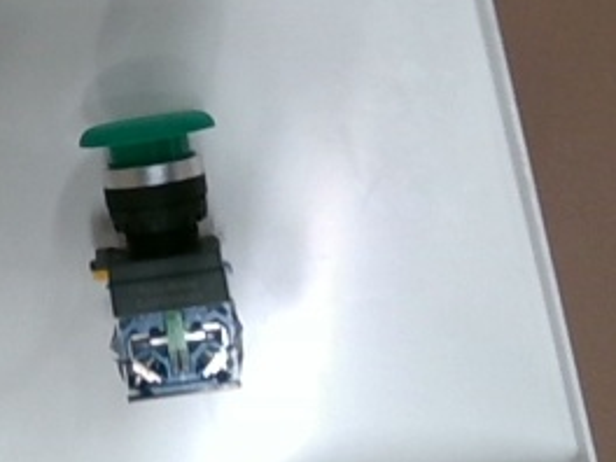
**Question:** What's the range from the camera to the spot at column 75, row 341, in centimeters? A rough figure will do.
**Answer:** It's about 28 centimeters away.

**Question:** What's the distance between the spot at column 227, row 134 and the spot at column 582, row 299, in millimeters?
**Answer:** Roughly 168 millimeters in a straight line.

